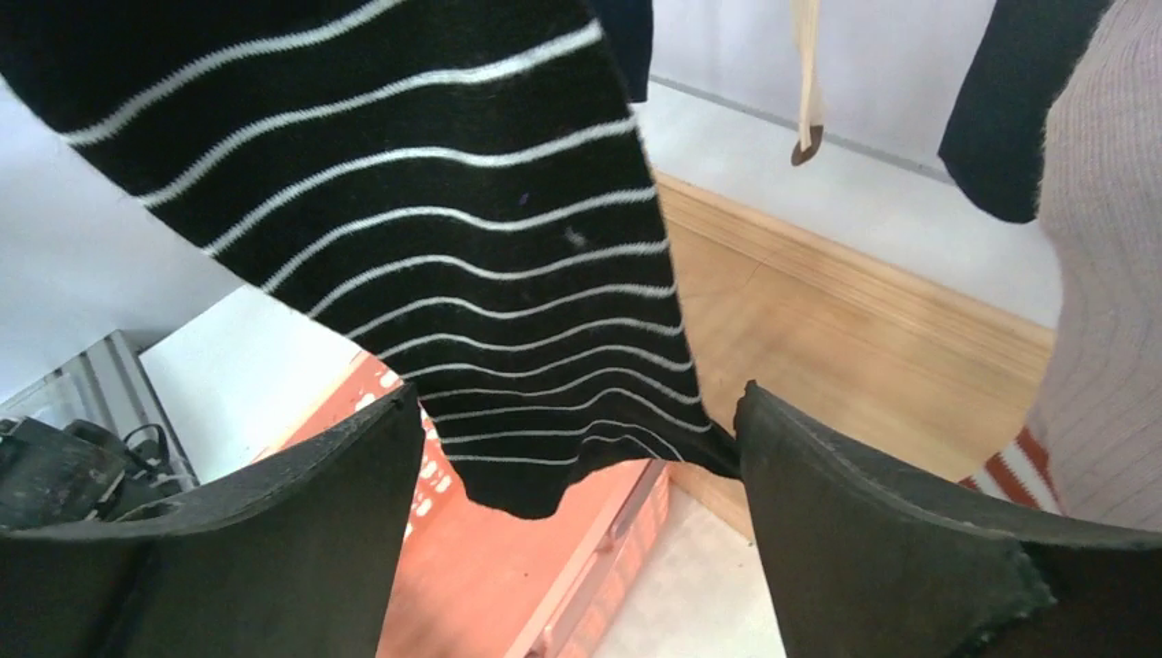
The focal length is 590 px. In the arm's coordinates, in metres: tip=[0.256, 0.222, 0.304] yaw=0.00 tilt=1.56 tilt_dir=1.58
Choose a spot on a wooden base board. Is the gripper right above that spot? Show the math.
Wooden base board: pixel (909, 363)
Where the gripper would land: (683, 634)
Error right in the image ≈ 0.195 m
Error up in the image ≈ 0.184 m
Image right, in the arm's axes = (cos(yaw), sin(yaw)) = (cos(0.00), sin(0.00)) = (1.000, 0.000)
Image up, in the arm's axes = (-sin(yaw), cos(yaw)) = (0.000, 1.000)
Move = error right × image right + error up × image up = 0.195 × (1.000, 0.000) + 0.184 × (0.000, 1.000) = (0.195, 0.184) m
New position = tip + move = (0.256, 0.222) + (0.195, 0.184) = (0.451, 0.406) m
Length of the move = √(0.195² + 0.184²) = 0.268 m
Lined up (within 0.02 m)? 0.268 ≥ 0.02, so no
